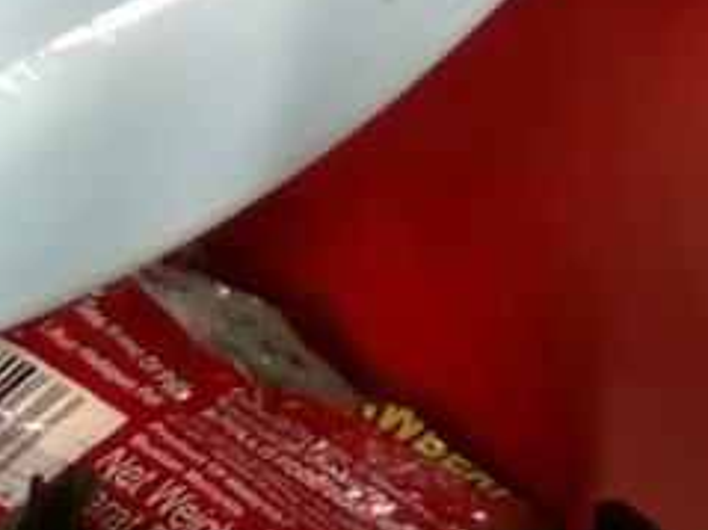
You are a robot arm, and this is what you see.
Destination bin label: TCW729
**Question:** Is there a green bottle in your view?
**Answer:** No, there isn't.

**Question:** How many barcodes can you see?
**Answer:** There is one barcode.

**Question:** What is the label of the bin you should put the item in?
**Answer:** TCW729

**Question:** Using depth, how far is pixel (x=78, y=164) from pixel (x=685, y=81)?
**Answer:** 5.3 cm

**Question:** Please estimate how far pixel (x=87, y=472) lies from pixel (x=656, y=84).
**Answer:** 6.2 cm

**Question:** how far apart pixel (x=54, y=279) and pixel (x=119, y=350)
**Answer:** 2.0 cm

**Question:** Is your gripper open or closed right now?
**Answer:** It looks open, with dark tips set apart at the bottom edge of the view.

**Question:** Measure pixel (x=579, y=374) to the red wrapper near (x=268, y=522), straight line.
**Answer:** 3.3 cm

